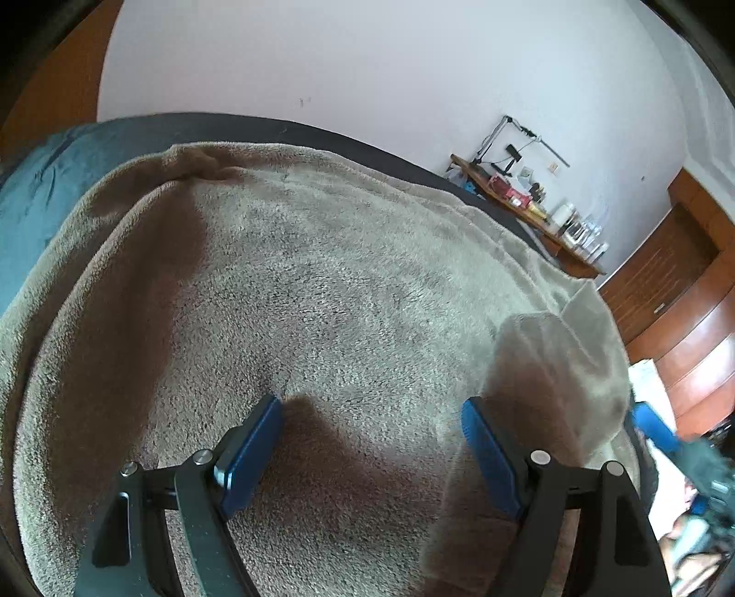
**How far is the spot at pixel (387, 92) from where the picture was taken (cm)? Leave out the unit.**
105.3

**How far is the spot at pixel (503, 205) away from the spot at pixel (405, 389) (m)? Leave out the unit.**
1.504

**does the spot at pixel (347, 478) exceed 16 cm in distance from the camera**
No.

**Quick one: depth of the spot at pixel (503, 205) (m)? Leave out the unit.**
1.305

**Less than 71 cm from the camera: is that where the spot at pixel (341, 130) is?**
No.

